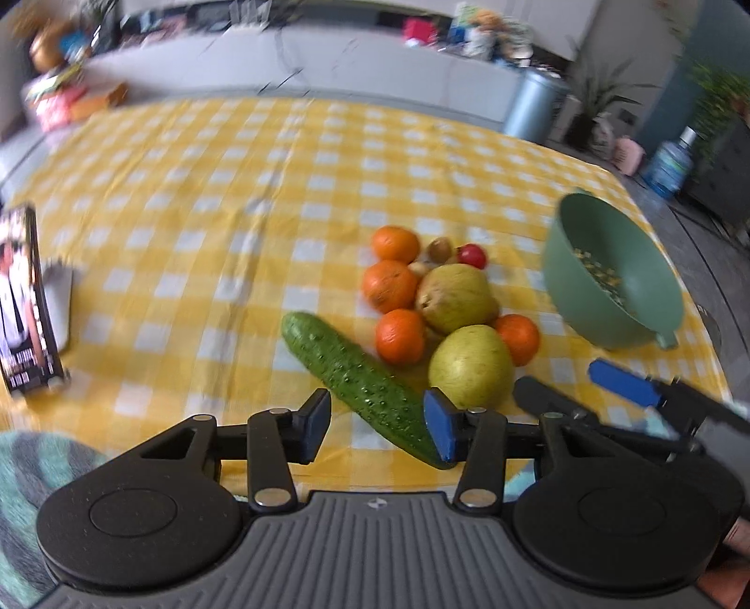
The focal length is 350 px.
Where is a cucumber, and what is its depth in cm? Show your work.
Pixel: (389, 404)
Edge pixels: (352, 410), (385, 369)
Size in pixels = sqrt((385 - 352)^2 + (410 - 369)^2) = 53 px
Physical size: about 3.6 cm
Distance from the camera = focal length * physical size / size in pixels = 350 * 3.6 / 53 = 23.8 cm
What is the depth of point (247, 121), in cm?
46.3
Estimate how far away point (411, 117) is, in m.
0.543
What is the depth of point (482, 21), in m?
1.280
